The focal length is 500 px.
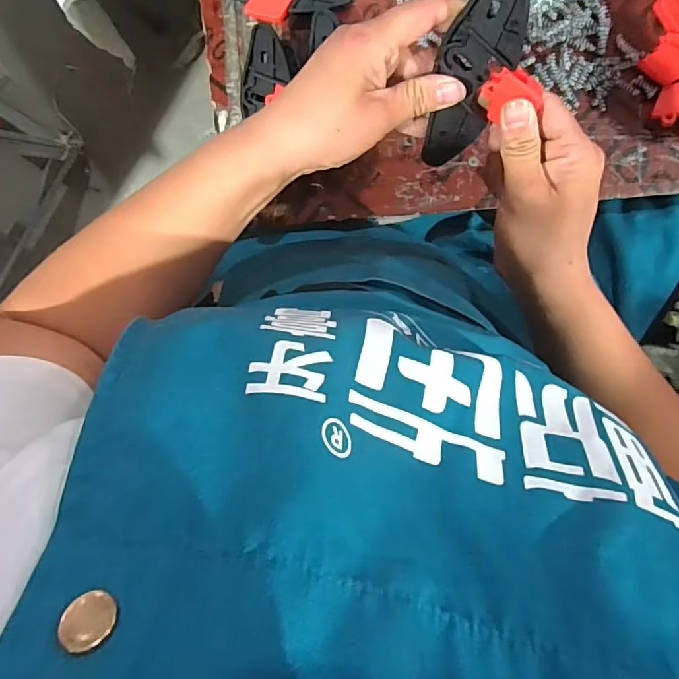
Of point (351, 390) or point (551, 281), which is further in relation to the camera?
point (551, 281)

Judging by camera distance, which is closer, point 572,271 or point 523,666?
point 523,666

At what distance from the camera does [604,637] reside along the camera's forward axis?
0.169m

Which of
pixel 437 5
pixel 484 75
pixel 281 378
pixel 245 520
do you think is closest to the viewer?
pixel 245 520

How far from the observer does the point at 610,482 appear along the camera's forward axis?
20.7 centimetres

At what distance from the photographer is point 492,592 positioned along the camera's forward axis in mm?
174

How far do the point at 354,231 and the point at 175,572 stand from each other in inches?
14.99

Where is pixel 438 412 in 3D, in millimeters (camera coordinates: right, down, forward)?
(40, 27, 206)

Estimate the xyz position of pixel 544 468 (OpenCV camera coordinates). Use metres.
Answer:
(0.082, 0.049, 0.209)

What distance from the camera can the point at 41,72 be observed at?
107.6 centimetres

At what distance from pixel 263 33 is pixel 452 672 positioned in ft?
1.332

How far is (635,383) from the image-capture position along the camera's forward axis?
317mm

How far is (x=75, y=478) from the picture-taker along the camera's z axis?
146 mm

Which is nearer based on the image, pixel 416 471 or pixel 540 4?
pixel 416 471

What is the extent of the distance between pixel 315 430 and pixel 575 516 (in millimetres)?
105

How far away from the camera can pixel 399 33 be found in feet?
0.798

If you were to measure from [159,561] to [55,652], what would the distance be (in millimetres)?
26

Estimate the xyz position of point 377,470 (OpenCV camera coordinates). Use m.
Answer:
(0.014, 0.044, 0.183)

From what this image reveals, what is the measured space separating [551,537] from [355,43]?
0.240 metres

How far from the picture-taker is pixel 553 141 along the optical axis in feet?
0.898

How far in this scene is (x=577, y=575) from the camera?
7.16 inches

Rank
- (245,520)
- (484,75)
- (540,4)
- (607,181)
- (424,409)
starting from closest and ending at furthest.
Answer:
(245,520) < (424,409) < (484,75) < (540,4) < (607,181)

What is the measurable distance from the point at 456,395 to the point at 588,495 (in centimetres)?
6.1
